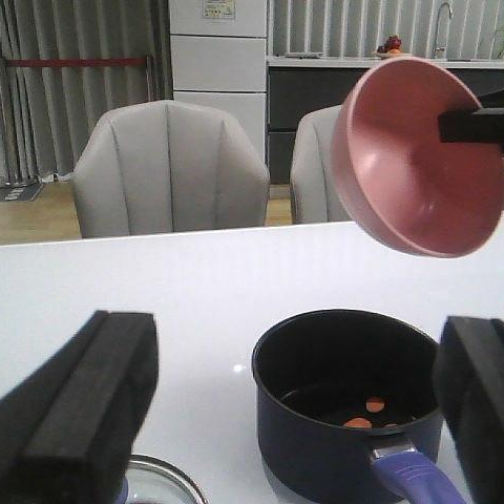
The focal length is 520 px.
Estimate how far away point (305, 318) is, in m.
0.504
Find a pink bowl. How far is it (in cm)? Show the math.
Pixel: (425, 194)
Opposite edges: (418, 58), (418, 254)
Apparent size = 254 - 58 = 196 px
Real size ≈ 12.8 cm
Depth = focal length * real size / apparent size = 520 * 12.8 / 196 = 34.0 cm
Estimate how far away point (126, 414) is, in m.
0.090
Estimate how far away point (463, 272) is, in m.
0.819
